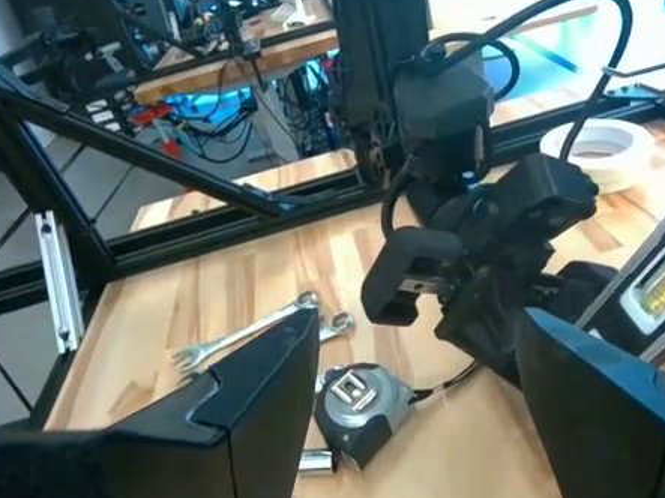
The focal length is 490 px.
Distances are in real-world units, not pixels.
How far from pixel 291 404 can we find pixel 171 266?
21.88 inches

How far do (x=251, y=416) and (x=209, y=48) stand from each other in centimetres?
192.2

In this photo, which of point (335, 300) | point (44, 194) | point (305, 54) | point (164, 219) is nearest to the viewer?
point (335, 300)

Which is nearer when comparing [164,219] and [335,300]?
[335,300]

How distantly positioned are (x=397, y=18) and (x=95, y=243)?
0.434 meters

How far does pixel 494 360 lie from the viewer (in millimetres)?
272

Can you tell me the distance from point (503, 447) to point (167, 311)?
0.369 metres

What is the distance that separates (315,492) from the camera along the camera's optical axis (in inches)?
12.76

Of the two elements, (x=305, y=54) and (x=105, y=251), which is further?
(x=305, y=54)

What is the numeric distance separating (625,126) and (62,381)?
63.3 cm

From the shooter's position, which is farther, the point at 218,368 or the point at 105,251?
the point at 105,251

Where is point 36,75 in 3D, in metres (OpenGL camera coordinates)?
(-0.967, 0.572, -1.711)

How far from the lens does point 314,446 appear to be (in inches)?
13.87

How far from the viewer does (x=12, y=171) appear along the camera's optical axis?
53.2 cm

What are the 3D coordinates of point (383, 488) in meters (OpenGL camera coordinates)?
(0.033, -0.154, -0.312)

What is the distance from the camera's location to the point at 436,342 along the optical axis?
15.57 inches

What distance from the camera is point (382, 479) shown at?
1.041 ft

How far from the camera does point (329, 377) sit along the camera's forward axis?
0.394 meters

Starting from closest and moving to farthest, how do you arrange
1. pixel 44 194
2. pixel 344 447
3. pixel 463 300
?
pixel 463 300 < pixel 344 447 < pixel 44 194

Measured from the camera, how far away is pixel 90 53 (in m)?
1.871

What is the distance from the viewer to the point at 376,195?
1.942 ft

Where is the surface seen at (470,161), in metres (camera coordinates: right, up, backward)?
(0.093, 0.059, -0.320)

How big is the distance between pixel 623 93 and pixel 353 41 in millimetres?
452
